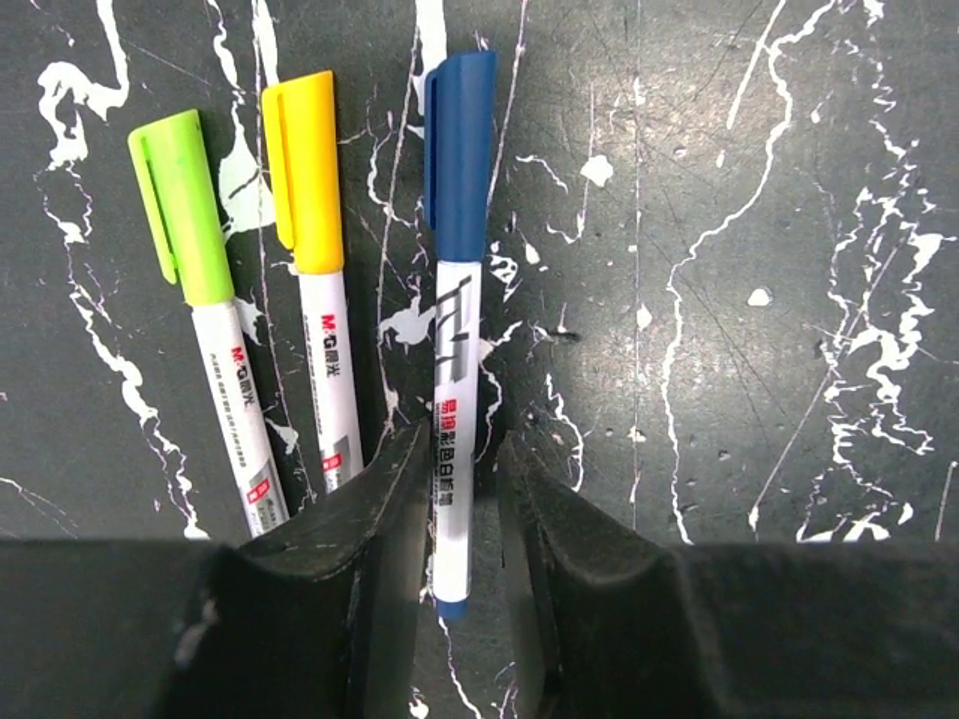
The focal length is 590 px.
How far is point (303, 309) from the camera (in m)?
0.138
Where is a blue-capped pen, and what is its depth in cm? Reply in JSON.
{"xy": [460, 86], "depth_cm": 11.6}
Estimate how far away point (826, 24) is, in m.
0.117
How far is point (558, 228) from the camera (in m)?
0.134
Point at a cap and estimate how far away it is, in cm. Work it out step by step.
Location: (168, 150)
Edges: (161, 120), (198, 304)
Span in the image = √((198 − 161)² + (304 − 120)²) = 188 px
Physical span ≈ 3.9 cm
Depth = focal length × physical span ÷ span in the image = 590 × 3.9 ÷ 188 = 12.2 cm
